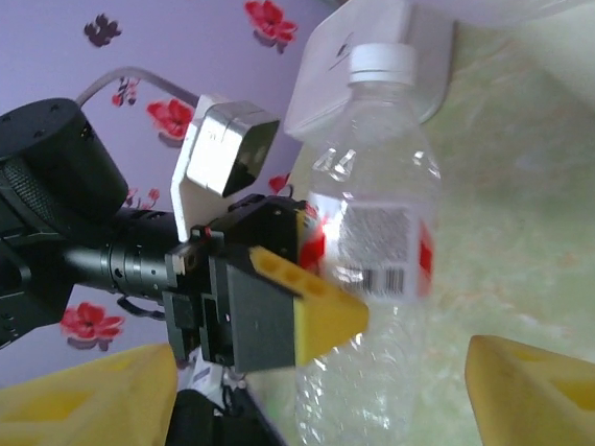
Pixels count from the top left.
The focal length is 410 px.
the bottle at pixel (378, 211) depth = 0.185m
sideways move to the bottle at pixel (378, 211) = right by 0.028m
